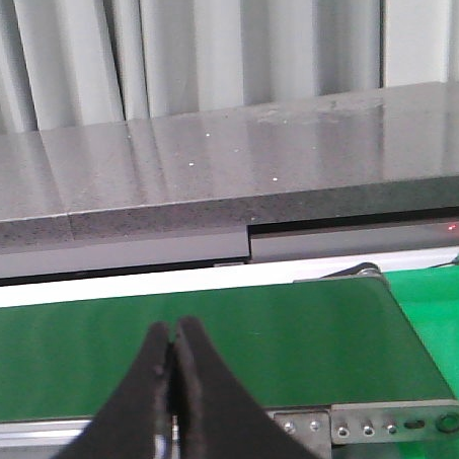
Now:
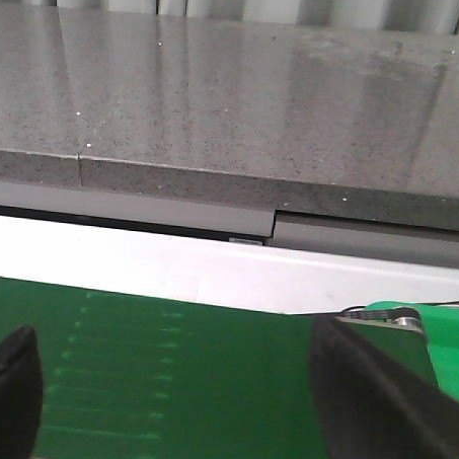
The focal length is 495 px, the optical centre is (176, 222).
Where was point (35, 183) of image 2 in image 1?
[33, 247]
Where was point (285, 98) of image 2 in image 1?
[240, 149]
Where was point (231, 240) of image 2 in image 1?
[215, 265]
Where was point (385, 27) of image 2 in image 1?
[320, 94]
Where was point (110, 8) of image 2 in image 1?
[85, 123]
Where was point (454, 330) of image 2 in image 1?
[422, 286]
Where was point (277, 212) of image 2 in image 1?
[249, 229]
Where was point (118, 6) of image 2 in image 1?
[91, 121]
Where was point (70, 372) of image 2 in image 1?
[78, 355]
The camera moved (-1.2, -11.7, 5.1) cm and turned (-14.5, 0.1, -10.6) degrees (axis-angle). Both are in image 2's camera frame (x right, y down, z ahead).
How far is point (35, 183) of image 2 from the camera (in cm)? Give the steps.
In image 1: (33, 247)
Lens distortion: small
With the camera's turn undone = (33, 247) rotated by (14.5, -0.1, 10.6) degrees = (38, 93)
Shift in y = 93 - 183 = -90 px
Pixels from centre = 93 - 222 = -129 px
Depth = (focal length * move down - pixels from centre * move ahead) / shift = (495 * (-11.7) - (-129) * 5.1) / (-90) = (-5791.5 - (-657.9)) / (-90) = -5133.6 / (-90) = 57.0 cm
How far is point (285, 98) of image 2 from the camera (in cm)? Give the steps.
In image 1: (240, 149)
Lens distortion: small
With the camera's turn undone = (240, 149) rotated by (14.5, -0.1, 10.6) degrees = (269, 28)
Shift in y = 28 - 98 = -70 px
Pixels from centre = 28 - 222 = -194 px
Depth = (focal length * move down - pixels from centre * move ahead) / shift = (495 * (-11.7) - (-194) * 5.1) / (-70) = (-5791.5 - (-989.4)) / (-70) = -4802.1 / (-70) = 68.6 cm
